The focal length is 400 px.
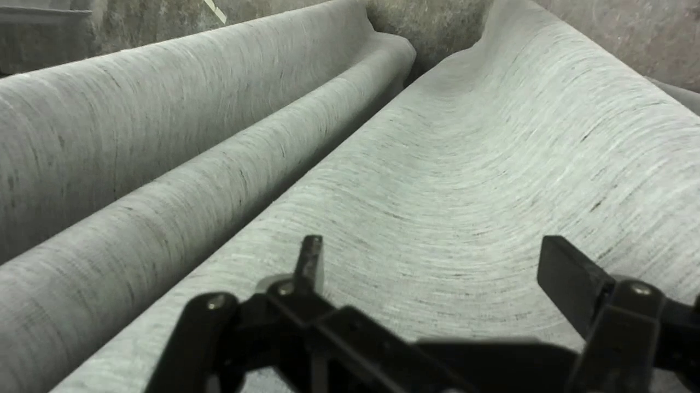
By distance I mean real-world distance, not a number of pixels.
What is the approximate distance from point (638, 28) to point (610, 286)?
1.568 meters

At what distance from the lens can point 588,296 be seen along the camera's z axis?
0.417 feet

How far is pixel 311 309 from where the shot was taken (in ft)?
0.348

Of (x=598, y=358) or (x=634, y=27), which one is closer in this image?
(x=598, y=358)

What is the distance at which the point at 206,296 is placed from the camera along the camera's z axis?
109mm

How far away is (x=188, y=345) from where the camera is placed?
0.302 feet

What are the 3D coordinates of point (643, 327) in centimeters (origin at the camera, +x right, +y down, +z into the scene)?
(6.6, 3.0, 9.1)

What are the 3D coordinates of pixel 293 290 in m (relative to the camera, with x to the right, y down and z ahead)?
(-0.017, 0.027, 0.115)

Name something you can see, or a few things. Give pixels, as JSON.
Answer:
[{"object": "curtains", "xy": [465, 179]}]

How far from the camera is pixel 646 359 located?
8.2 centimetres

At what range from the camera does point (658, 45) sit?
1.313 meters

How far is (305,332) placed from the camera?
0.096 metres

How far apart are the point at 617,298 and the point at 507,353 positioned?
42 millimetres

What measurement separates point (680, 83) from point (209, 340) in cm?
173.8

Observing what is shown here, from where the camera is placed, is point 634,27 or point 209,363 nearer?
point 209,363

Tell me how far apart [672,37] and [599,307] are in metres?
1.614

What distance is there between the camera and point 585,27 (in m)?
1.331

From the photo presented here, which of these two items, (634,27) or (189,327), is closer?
(189,327)
